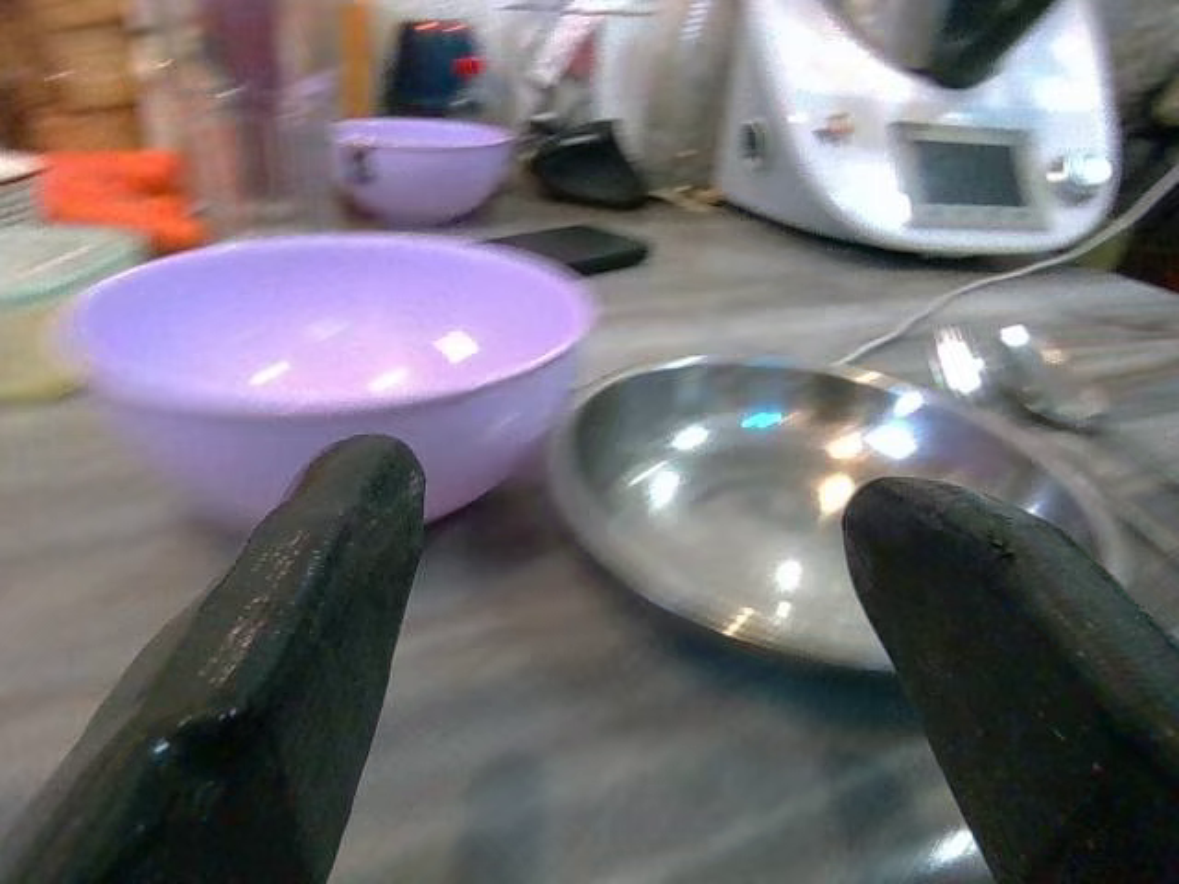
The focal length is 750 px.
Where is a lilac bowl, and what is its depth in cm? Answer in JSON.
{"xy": [244, 378], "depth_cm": 24.2}
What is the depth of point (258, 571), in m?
0.066
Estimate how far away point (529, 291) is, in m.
0.255
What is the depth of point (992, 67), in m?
0.563
